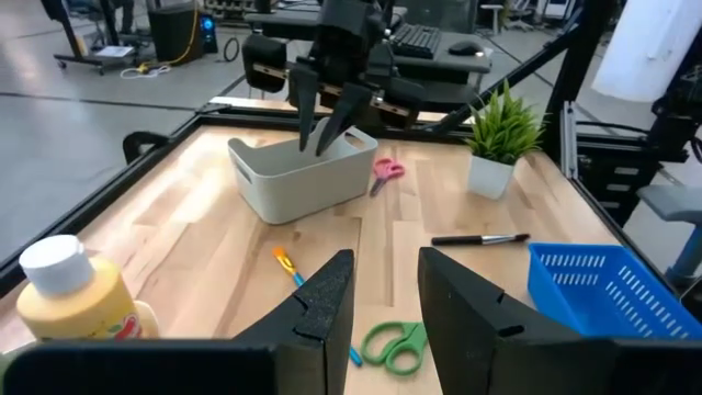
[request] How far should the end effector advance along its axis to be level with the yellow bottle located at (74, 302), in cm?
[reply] 6.5 cm
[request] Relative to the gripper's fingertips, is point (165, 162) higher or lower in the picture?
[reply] Higher
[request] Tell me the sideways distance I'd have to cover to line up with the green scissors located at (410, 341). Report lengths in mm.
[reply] 43 mm to the right
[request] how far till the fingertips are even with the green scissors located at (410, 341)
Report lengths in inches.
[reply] 6.9 in
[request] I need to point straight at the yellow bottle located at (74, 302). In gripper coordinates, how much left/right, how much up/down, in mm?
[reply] 164 mm to the left and 63 mm down
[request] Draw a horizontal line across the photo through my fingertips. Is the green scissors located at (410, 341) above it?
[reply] No
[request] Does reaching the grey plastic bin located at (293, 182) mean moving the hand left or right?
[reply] Left
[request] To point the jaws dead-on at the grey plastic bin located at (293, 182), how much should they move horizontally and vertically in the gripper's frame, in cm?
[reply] 8.8 cm to the left and 7.7 cm down
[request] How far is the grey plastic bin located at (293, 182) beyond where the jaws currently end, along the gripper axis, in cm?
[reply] 33.6 cm
